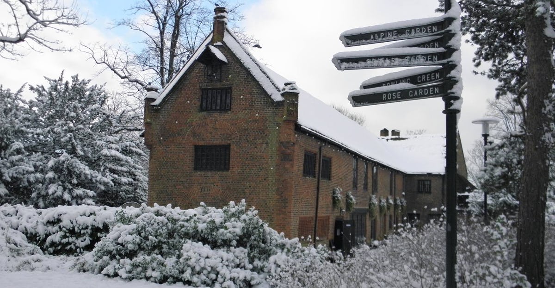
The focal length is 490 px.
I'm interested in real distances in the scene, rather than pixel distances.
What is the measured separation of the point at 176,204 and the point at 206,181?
4.98 feet

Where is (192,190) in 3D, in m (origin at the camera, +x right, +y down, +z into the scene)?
(-3.20, 1.74, 18.23)

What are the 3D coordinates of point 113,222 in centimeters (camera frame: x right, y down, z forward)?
(-445, 214, 1320)

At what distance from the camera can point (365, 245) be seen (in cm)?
1024

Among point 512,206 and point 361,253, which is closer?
point 361,253

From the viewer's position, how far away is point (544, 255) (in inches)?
351

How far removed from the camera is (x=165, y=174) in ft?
61.7

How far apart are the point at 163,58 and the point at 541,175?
953 inches

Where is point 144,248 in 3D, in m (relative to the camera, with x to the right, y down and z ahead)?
(-3.08, 2.42, 11.30)

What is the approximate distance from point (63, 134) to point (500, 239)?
19860 mm

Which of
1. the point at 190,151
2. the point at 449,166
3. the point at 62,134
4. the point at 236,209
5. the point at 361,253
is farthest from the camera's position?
the point at 62,134

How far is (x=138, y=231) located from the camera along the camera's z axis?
11555 mm

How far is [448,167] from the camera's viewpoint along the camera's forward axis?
4.33 meters

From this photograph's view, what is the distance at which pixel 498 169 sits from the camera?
1547 centimetres

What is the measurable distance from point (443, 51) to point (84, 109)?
2310cm

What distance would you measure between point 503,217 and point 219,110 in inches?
449

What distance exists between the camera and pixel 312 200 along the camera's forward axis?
19094 millimetres

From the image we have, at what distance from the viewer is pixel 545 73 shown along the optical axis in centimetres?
860

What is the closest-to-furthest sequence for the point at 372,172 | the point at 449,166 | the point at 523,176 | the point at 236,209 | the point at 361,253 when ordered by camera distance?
the point at 449,166, the point at 523,176, the point at 361,253, the point at 236,209, the point at 372,172

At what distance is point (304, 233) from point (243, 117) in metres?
4.99

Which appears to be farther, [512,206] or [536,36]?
[512,206]

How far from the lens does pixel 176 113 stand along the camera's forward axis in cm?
1886

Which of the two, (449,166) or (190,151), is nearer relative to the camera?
(449,166)
